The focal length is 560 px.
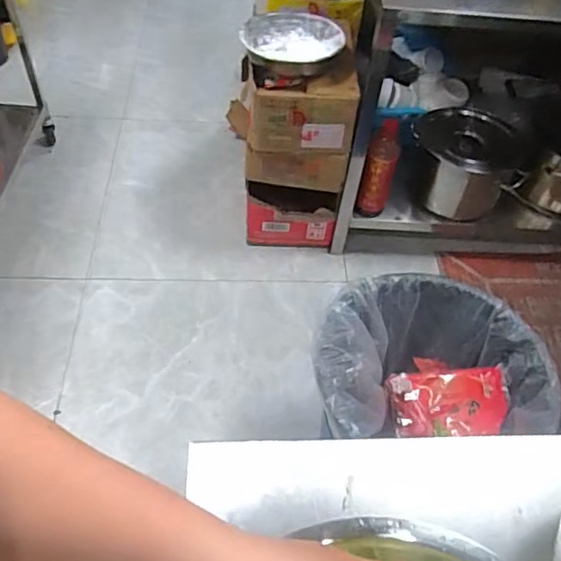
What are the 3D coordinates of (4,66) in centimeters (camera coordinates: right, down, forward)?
(-110.8, -85.9, 223.0)

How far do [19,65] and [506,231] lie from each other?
77.60 inches

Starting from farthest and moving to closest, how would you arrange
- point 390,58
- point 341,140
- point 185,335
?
point 390,58 → point 185,335 → point 341,140

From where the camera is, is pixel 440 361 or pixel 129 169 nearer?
pixel 440 361

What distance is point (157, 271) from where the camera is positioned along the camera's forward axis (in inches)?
67.03

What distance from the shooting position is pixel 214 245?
5.829ft

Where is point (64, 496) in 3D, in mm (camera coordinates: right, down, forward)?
(-114, 114, 292)

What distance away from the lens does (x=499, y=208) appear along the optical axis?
1837mm

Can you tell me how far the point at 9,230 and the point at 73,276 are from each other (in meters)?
0.265

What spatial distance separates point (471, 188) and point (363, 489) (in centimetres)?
128.3

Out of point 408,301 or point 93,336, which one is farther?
point 93,336

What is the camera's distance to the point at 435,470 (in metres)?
0.566

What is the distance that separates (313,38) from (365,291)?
74.9 centimetres

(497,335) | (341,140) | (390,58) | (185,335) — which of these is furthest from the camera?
(390,58)

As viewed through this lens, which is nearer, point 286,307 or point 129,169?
point 286,307

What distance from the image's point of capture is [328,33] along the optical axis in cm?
142.5

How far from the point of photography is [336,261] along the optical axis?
1.788 meters

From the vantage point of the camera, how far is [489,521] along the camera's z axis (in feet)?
1.759

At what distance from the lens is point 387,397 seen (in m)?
1.171

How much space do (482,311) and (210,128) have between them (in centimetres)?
132.3

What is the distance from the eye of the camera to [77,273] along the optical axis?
1688 millimetres

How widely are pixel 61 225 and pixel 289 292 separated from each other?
0.762m

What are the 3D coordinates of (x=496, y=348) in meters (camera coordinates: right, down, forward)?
(0.442, 0.138, 1.135)
